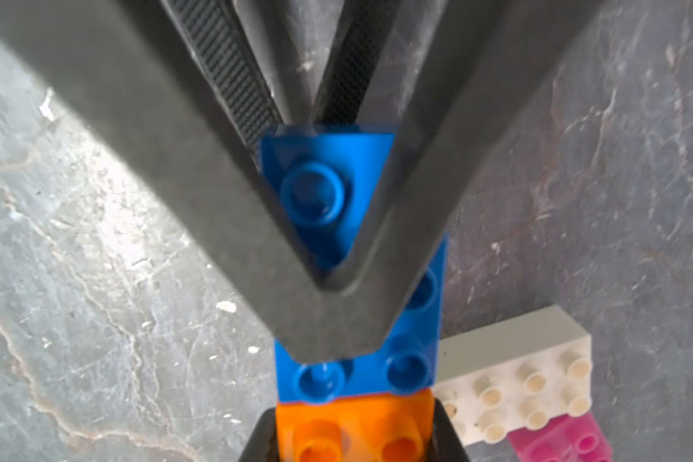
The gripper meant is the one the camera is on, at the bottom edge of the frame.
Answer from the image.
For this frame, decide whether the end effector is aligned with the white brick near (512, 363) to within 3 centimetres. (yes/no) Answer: No
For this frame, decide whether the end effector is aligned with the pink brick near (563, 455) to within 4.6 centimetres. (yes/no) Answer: No
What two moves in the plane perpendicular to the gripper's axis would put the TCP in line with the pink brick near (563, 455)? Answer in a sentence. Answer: In the tool frame, pointing the fingers straight at the pink brick near (563, 455) calls for a shift of 81 millimetres right and 46 millimetres down.
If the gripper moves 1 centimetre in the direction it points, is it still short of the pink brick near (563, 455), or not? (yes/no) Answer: Yes
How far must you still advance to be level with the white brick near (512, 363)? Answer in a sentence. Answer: The gripper's remaining advance to be level with the white brick near (512, 363) is 31 millimetres.
